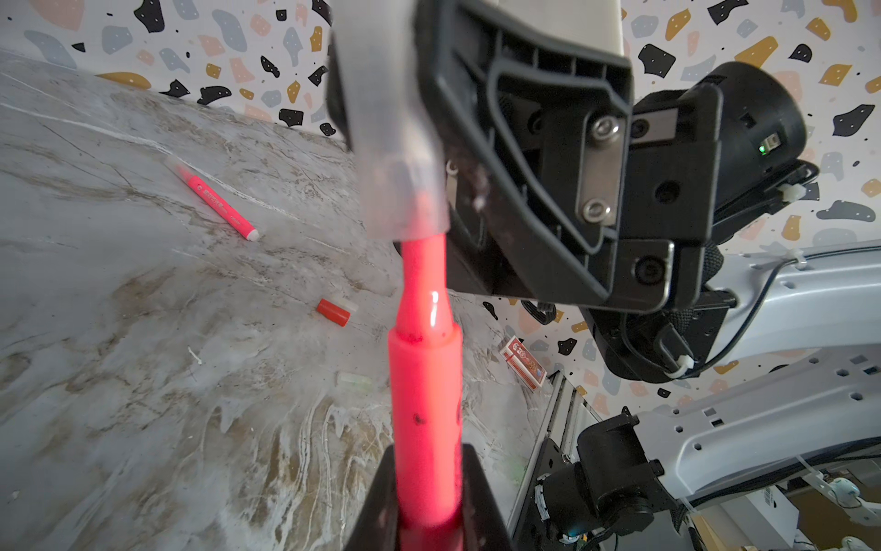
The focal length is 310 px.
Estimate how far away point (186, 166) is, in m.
0.39
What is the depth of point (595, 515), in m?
0.33
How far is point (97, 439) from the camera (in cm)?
19.6
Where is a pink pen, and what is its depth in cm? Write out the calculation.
Position in the image: (197, 184)
Edges: (166, 157), (256, 238)
Apparent size = √((256 − 166)² + (238 − 157)²) = 121 px
Physical size ≈ 14.9 cm
Depth = focal length × physical size ÷ apparent size = 310 × 14.9 ÷ 121 = 38.2 cm
